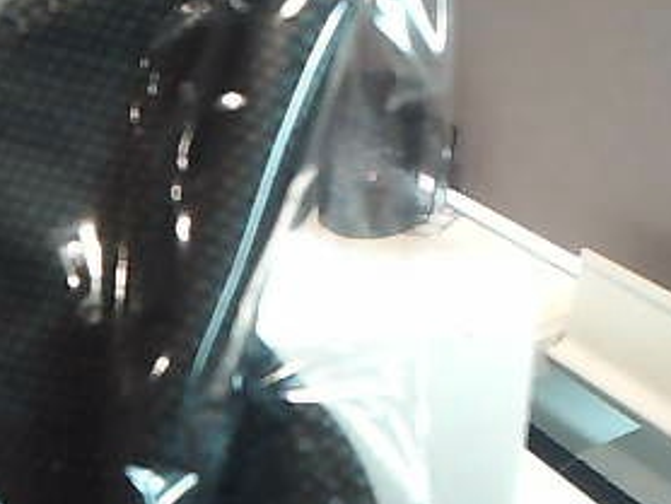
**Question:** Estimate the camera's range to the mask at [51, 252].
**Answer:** About 94mm.

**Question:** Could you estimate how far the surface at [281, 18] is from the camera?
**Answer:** About 96mm.

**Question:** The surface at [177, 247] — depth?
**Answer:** About 93mm.

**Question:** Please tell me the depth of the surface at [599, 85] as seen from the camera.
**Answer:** About 624mm.

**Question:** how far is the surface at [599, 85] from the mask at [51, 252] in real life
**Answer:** About 564mm.

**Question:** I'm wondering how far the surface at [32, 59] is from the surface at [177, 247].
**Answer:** About 22mm.

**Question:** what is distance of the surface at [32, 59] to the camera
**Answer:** About 96mm.

